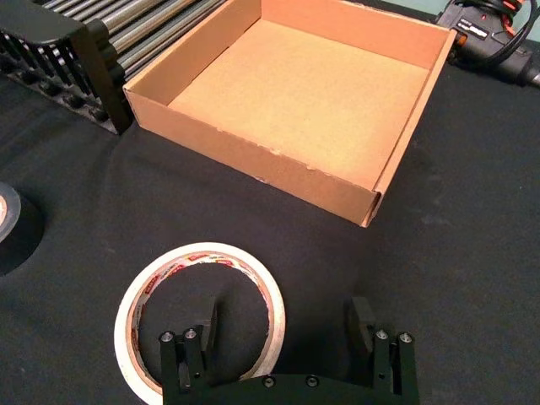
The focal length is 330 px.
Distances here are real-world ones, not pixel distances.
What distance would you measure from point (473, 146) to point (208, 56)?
24.2cm

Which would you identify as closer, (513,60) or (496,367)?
(496,367)

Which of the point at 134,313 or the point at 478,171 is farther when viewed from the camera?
the point at 478,171

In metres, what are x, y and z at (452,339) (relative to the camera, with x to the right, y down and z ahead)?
(0.100, 0.073, 0.182)

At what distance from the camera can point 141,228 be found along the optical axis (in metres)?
0.221

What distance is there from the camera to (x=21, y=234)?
201 mm

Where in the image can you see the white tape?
[198,312]

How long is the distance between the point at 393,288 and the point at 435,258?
0.117ft

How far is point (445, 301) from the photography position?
0.193 m

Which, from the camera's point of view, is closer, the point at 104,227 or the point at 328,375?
the point at 328,375

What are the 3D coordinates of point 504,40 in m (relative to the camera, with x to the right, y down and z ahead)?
(0.202, -0.146, 0.287)

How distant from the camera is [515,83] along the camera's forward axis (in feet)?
0.982

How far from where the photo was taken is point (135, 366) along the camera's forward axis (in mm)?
165

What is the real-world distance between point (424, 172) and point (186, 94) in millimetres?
208

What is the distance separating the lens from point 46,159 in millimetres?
255

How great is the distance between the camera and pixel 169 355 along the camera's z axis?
0.146 metres

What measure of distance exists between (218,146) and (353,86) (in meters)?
0.143

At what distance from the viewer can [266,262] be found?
8.15 inches
